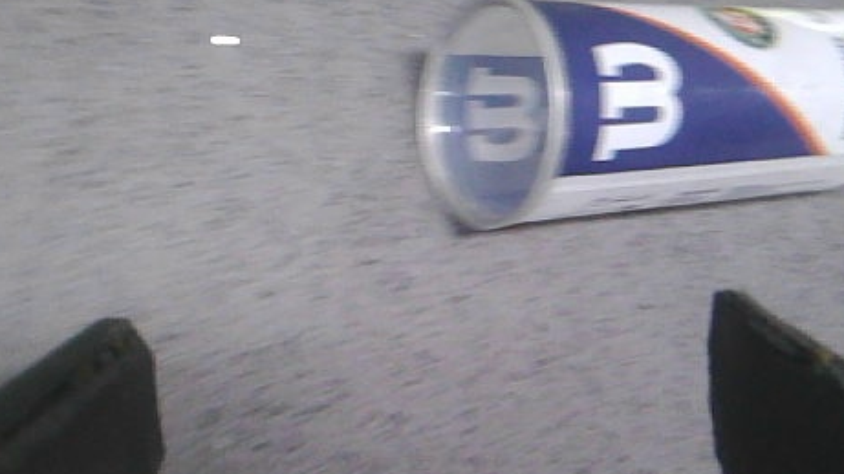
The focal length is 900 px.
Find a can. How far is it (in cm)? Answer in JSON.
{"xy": [566, 108], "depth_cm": 26.0}
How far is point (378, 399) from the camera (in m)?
0.268
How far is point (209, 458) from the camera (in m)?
0.240
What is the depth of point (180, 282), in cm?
25.9
